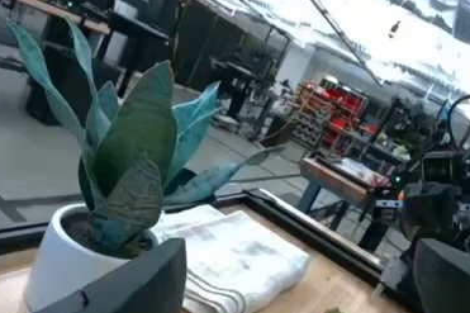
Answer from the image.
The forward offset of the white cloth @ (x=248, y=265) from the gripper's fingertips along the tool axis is 38 centimetres.
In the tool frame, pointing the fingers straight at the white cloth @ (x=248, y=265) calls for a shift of 4 centimetres left and 22 centimetres down.
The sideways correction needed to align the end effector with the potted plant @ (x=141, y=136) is 10 centimetres left.
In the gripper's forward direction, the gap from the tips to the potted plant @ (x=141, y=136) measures 17 centimetres.
